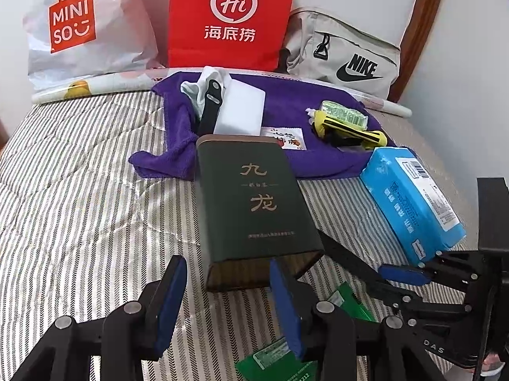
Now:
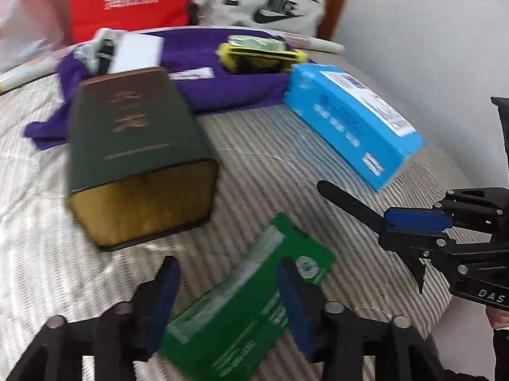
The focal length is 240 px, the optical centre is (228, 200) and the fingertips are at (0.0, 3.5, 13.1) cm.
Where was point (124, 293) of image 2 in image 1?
[223, 329]
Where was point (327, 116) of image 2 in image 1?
[392, 200]
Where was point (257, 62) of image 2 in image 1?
[343, 135]
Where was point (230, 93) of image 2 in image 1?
[322, 168]
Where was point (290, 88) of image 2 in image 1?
[368, 167]
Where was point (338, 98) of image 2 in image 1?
[405, 188]
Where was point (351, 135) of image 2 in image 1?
[409, 222]
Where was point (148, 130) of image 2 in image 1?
[276, 215]
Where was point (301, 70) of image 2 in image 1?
[380, 154]
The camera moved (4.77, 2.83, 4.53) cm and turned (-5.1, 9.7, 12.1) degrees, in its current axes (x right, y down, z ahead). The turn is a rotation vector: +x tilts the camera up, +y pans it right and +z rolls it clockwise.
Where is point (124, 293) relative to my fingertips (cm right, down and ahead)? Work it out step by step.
Same point in image 1: (223, 329)
Lens distortion: too large to triangulate
Depth by eye ≈ 12.5 cm
Right of the camera ≈ -6.1 cm
Down from the camera ≈ 5.5 cm
Offset = (right, down, depth) - fingertips = (-6.1, 5.5, 12.5) - (0.0, 3.5, 13.1) = (-6.1, 2.0, -0.6) cm
Between the fingers? no
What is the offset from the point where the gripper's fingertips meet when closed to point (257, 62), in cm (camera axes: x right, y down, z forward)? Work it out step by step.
Same point in image 1: (343, 135)
Lens distortion: too large to triangulate
Depth by eye ≈ 25.8 cm
Right of the camera ≈ 3.6 cm
Down from the camera ≈ -16.9 cm
Offset = (right, down, depth) - fingertips = (3.6, -16.9, 25.8) - (0.0, 3.5, 13.1) = (3.6, -20.4, 12.7) cm
Between the fingers? no
